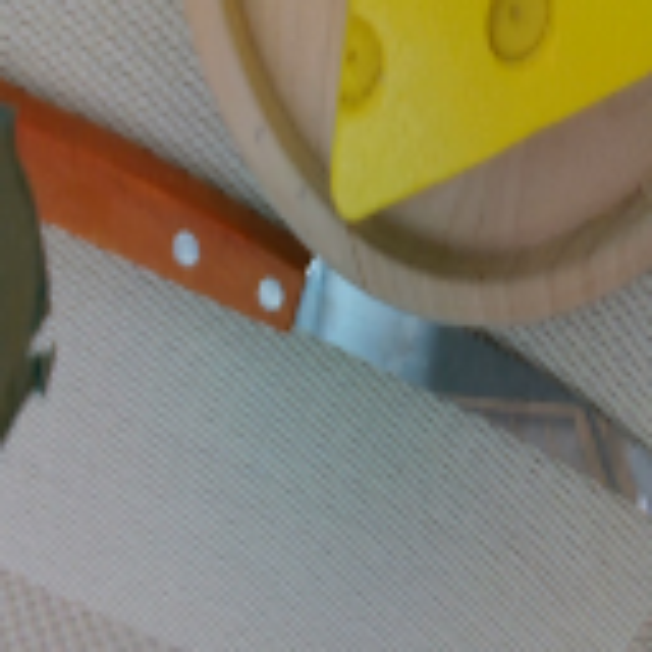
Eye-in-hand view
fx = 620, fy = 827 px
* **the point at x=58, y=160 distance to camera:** 131 millimeters
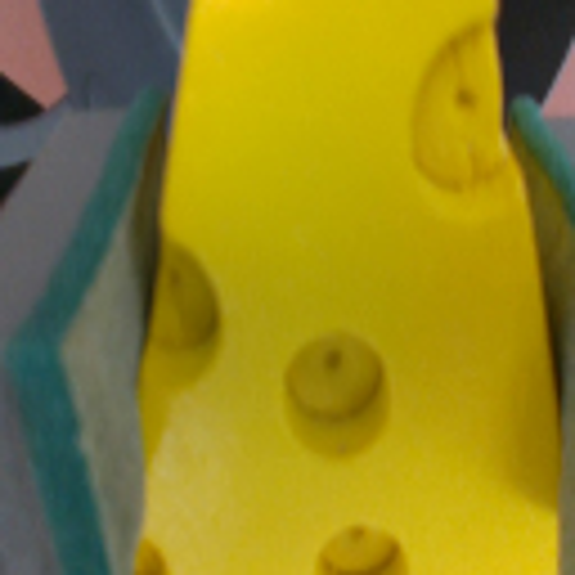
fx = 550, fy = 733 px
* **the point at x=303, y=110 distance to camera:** 58 millimeters
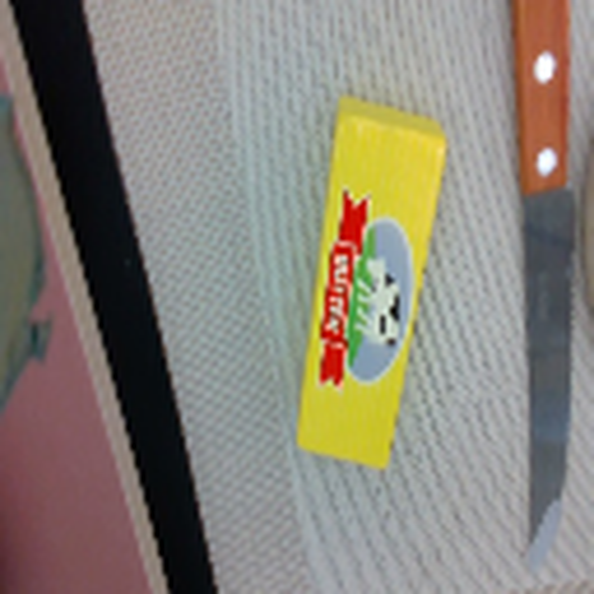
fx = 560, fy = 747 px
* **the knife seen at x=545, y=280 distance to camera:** 210 millimeters
